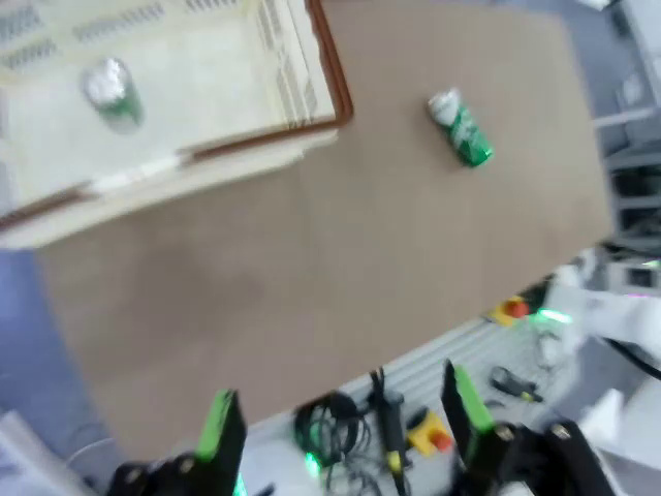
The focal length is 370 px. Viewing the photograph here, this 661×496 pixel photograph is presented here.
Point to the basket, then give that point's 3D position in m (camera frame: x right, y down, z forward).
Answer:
(115,92), at (-0.203, -0.159, 0.301)

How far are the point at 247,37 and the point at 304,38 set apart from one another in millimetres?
207

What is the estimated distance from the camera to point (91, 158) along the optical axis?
407 mm

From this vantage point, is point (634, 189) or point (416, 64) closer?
point (416, 64)

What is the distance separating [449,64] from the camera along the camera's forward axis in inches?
25.84

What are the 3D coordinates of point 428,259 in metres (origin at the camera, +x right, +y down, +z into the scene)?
(0.184, 0.006, 0.640)

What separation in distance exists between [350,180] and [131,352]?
1.329 ft

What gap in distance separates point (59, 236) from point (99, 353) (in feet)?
0.536

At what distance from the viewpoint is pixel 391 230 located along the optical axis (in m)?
0.603

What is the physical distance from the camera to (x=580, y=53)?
1873mm

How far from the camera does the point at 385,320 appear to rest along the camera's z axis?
1.996ft

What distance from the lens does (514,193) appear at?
0.732 m

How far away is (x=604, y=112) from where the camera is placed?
77.70 inches

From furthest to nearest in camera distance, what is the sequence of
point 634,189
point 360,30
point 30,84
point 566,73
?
point 634,189 > point 566,73 > point 360,30 > point 30,84

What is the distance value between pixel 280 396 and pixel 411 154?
0.447 m

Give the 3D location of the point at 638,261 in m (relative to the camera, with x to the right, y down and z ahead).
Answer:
(2.132, 0.039, 1.884)

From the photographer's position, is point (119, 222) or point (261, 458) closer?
point (119, 222)

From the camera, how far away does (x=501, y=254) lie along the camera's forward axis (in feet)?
2.385
